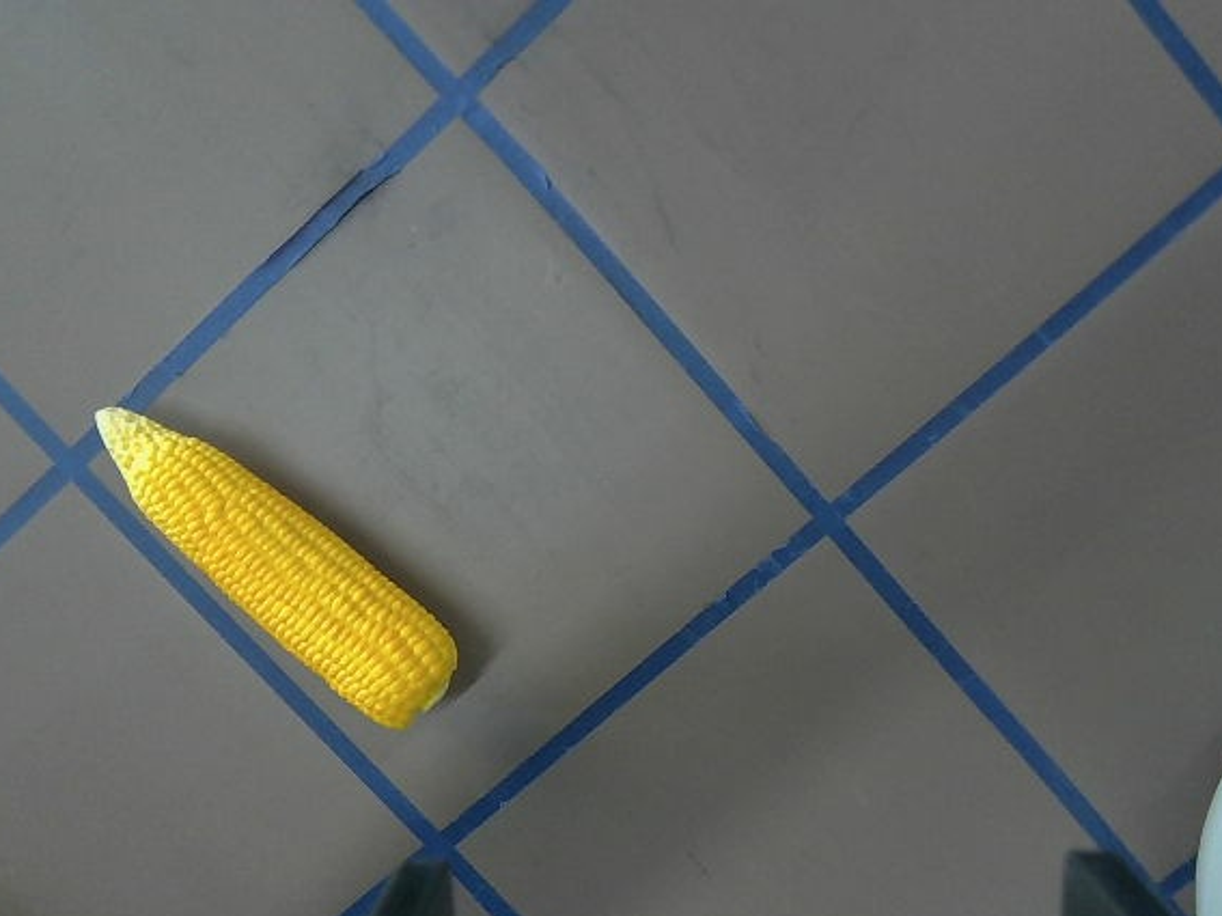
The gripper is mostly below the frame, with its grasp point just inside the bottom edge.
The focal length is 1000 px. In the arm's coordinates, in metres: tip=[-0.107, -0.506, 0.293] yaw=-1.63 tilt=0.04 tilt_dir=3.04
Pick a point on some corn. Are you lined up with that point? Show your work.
Corn: pixel (289, 572)
Where the gripper would land: (701, 555)
Gap right in the picture ≈ -0.167 m
Gap up in the picture ≈ 0.003 m
Picture right, in the arm's axes = (cos(yaw), sin(yaw)) = (cos(-1.63), sin(-1.63)) = (-0.059, -0.998)
Picture up, in the arm's axes = (-sin(yaw), cos(yaw)) = (0.998, -0.059)
Move = gap right × picture right + gap up × picture up = -0.167 × (-0.059, -0.998) + 0.003 × (0.998, -0.059) = (0.013, 0.166) m
Target = tip + move = (-0.107, -0.506) + (0.013, 0.166) = (-0.094, -0.340) m
Length of the move = √(0.013² + 0.166²) = 0.167 m
Lined up (within 0.02 m)? 0.167 ≥ 0.02, so no
